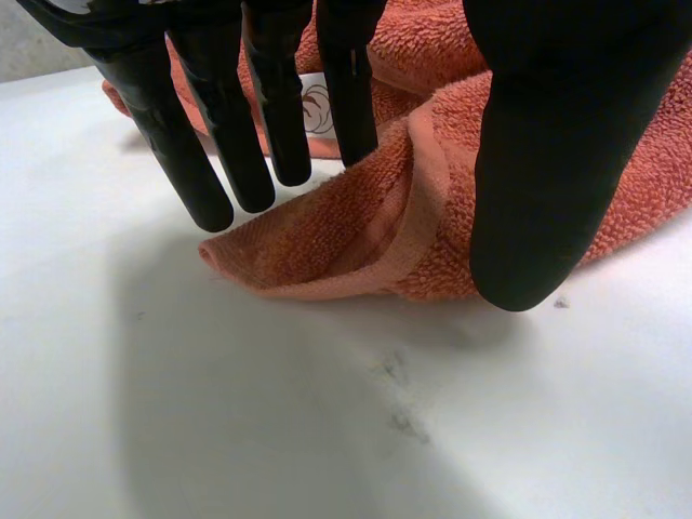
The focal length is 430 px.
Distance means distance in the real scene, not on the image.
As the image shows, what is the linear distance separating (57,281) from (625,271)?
0.264 meters

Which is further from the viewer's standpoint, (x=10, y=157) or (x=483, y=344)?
(x=10, y=157)

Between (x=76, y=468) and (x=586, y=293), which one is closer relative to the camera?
(x=76, y=468)

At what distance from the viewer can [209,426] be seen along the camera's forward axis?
0.146 meters

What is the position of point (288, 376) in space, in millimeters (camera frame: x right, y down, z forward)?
(-22, 43, 159)

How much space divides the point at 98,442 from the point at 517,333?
0.158 metres

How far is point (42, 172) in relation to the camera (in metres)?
0.279

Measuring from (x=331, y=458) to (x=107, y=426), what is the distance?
0.080m

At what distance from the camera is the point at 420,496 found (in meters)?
0.126

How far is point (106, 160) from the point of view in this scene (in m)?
0.291

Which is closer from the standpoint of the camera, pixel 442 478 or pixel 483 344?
pixel 442 478

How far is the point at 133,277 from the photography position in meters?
0.202

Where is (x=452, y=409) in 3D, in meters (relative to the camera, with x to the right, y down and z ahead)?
(0.036, 0.051, 0.146)

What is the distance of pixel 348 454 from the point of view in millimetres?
136

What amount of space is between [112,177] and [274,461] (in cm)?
22.2

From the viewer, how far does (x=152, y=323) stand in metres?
0.181

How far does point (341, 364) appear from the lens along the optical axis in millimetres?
161
